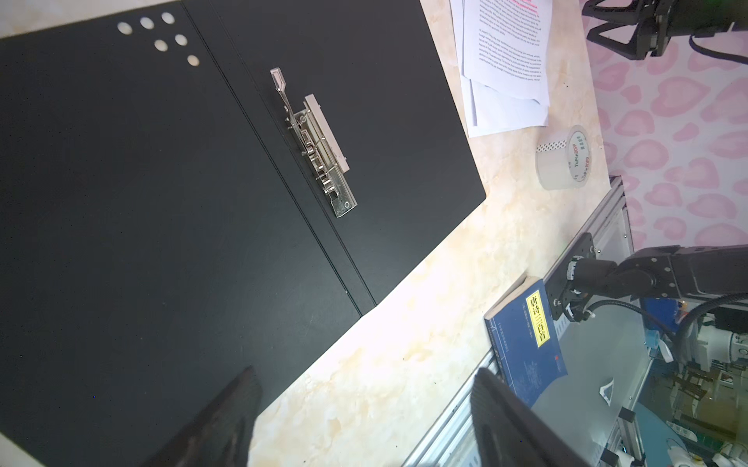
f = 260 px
the metal clip depth along approach from fingertips: 7.5 inches
the blue book left or right of hand: Right
hand lateral shift for the metal clip: Left 1.8 inches
the metal clip offset above or below gripper aim (wrist camera): Up 2.4 inches
approach-axis distance from the gripper tips to the blue book: 9.8 inches
